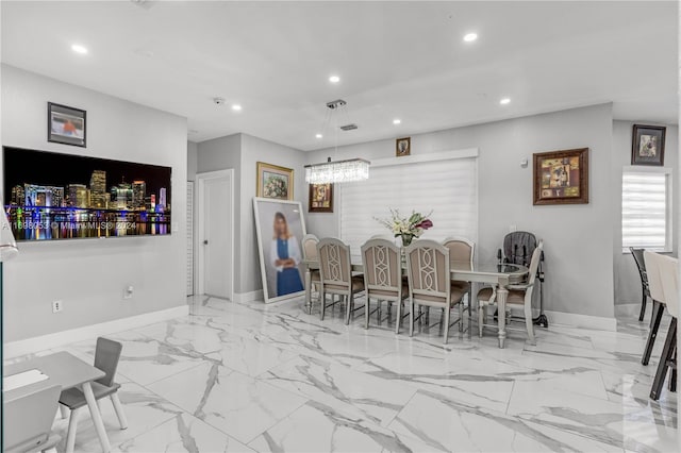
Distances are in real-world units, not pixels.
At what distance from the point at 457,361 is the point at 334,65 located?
2952 mm

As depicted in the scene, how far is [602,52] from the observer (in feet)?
9.56

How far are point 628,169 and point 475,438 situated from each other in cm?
497

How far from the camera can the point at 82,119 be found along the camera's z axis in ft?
11.8

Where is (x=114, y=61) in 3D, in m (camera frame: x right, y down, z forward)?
(-2.05, -1.50, 3.07)

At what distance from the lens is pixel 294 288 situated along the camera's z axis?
593 centimetres

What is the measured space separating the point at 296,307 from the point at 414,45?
12.6 ft

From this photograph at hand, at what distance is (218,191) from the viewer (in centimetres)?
571

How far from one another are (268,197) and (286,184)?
1.79 feet

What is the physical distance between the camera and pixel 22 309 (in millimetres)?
3215

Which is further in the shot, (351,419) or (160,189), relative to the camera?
(160,189)

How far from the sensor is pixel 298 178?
659 cm

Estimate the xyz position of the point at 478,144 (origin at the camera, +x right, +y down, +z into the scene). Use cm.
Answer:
(199, -119, 490)

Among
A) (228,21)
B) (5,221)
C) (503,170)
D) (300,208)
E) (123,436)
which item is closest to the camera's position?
(5,221)

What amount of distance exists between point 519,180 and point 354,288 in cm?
267

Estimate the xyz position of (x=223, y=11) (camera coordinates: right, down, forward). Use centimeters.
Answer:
(-81, -151, 237)

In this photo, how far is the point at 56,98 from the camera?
3439 millimetres

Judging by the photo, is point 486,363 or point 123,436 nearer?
point 123,436

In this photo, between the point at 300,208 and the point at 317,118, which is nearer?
the point at 317,118

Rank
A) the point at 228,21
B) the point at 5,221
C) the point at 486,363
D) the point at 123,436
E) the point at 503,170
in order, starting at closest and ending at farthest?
1. the point at 5,221
2. the point at 123,436
3. the point at 228,21
4. the point at 486,363
5. the point at 503,170

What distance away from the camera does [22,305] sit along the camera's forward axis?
3.21 m

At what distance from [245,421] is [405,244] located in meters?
2.88

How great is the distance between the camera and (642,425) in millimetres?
2105
